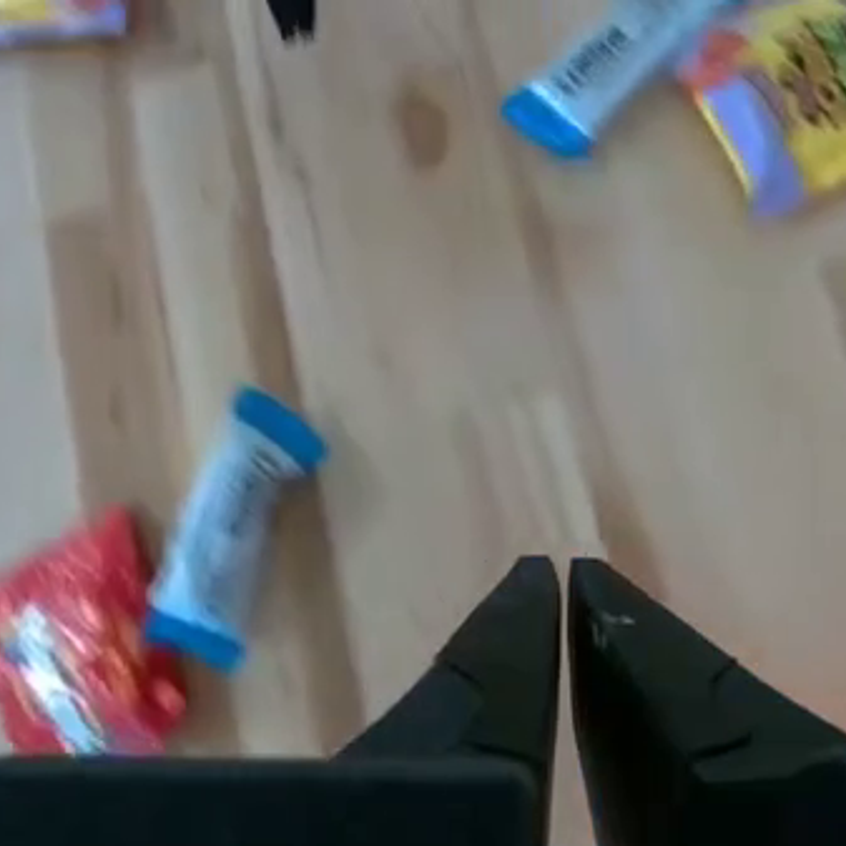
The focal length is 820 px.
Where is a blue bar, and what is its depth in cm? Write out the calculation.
Position in the image: (224, 528)
Edges: (183, 654), (284, 405)
Size in the image = √((284 - 183)² + (654 - 405)²) = 269 px
Actual size ≈ 8.7 cm
Depth = focal length · actual size / size in the image = 820 · 8.7 / 269 = 26.5 cm
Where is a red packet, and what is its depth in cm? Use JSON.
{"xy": [61, 641], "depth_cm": 27.2}
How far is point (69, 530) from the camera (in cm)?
29.0
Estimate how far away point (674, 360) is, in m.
0.272
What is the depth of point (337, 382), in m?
0.286
